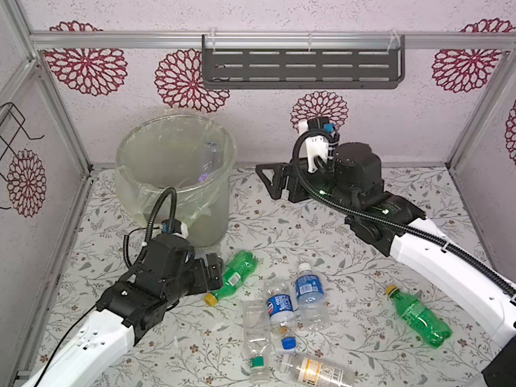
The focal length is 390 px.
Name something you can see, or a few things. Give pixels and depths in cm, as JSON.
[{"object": "clear bottle green cap", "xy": [257, 310], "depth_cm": 88.2}, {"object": "Pocari bottle white cap", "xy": [310, 310], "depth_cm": 93.4}, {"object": "Pocari bottle blue cap", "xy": [278, 301], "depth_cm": 88.0}]
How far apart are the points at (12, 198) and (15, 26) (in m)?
0.397
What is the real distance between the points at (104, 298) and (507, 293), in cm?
52.5
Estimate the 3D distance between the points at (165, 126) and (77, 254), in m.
0.416
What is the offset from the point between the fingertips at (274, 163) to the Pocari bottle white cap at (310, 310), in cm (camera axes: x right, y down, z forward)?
9.7, 33.5, 17.8
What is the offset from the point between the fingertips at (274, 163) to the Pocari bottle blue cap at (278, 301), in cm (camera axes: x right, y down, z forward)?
1.6, 29.9, 12.4
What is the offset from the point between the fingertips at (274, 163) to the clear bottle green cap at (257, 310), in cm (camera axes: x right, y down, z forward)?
-3.2, 32.0, 12.6
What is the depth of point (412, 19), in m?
0.927
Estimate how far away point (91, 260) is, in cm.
102.1
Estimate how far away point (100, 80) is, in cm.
104.9
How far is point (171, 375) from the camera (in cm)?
83.9
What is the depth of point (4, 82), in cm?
89.0
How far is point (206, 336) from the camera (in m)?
0.895
